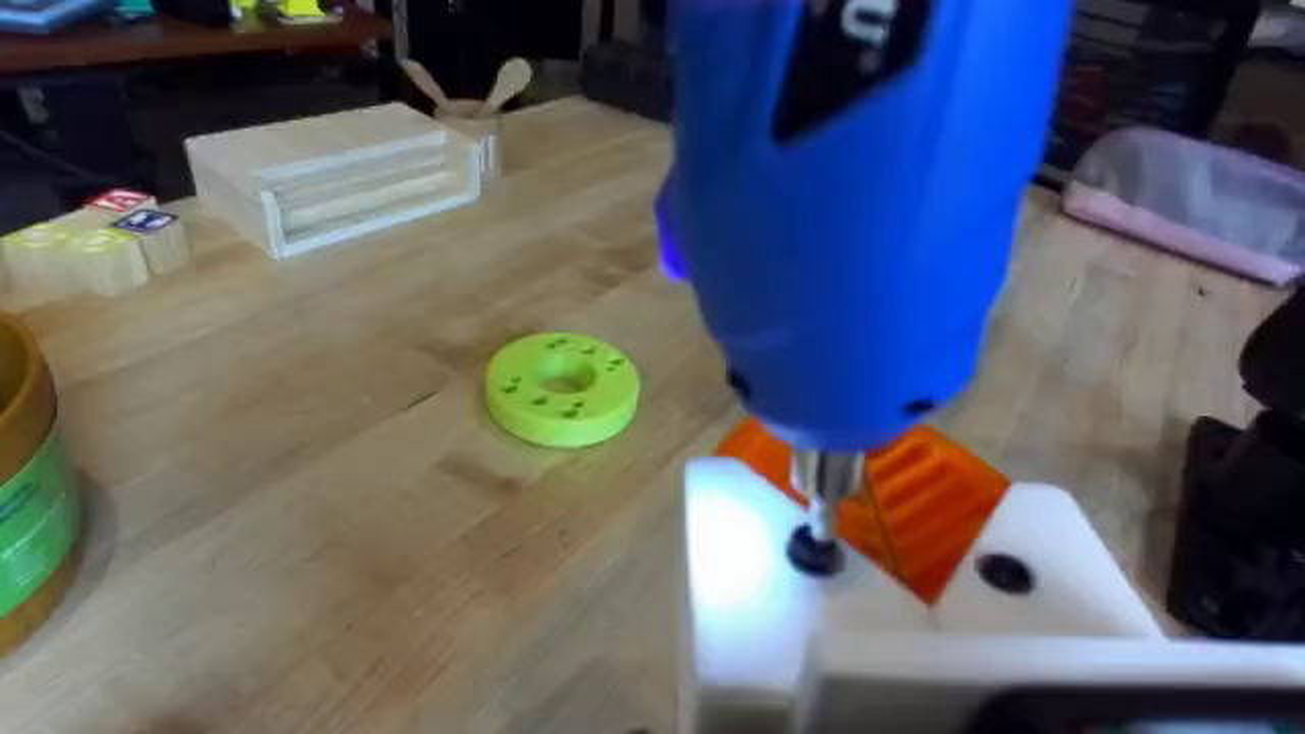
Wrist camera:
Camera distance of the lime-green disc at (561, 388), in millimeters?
450 mm

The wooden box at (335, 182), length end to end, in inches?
8.7 in

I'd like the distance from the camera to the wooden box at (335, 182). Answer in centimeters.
57.1 cm

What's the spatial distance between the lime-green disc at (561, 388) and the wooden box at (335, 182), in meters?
0.272 m

